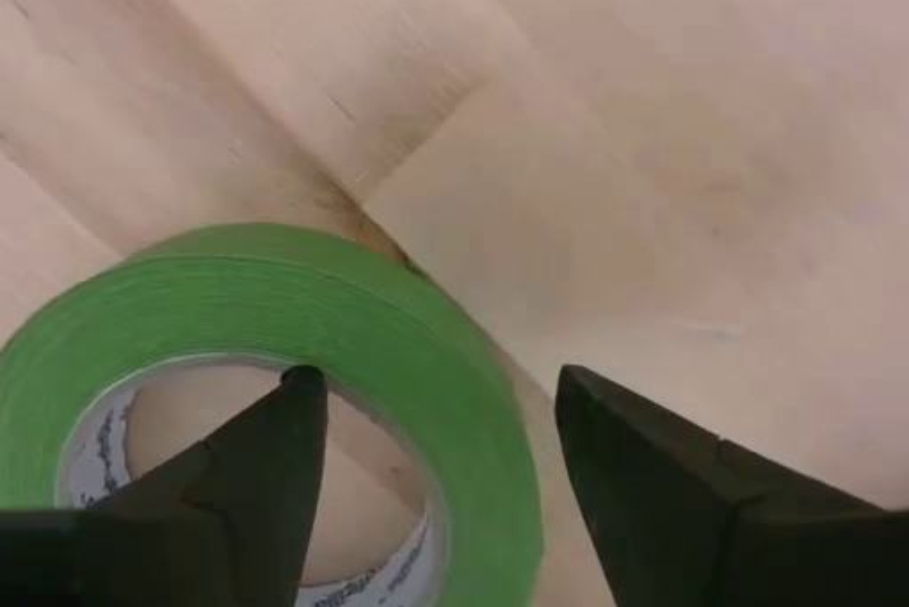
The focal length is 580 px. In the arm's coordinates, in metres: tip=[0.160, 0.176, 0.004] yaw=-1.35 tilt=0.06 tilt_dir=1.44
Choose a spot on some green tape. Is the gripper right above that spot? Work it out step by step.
Green tape: at (269, 291)
Going straight down, the gripper lands at: (449, 389)
Offset right in the image: about -0.032 m
Offset up in the image: about 0.020 m
Image right, in the arm's axes = (cos(yaw), sin(yaw)) = (cos(-1.35), sin(-1.35)) = (0.219, -0.976)
Image up, in the arm's axes = (-sin(yaw), cos(yaw)) = (0.976, 0.219)
Move = offset right * image right + offset up * image up = -0.032 * (0.219, -0.976) + 0.020 * (0.976, 0.219) = (0.013, 0.036) m
Goal = tip + move = (0.160, 0.176) + (0.013, 0.036) = (0.173, 0.212) m
Distance to move = sqrt(0.013^2 + 0.036^2) = 0.038 m
Lined up (within 0.02 m)? 0.038 >= 0.02, so no
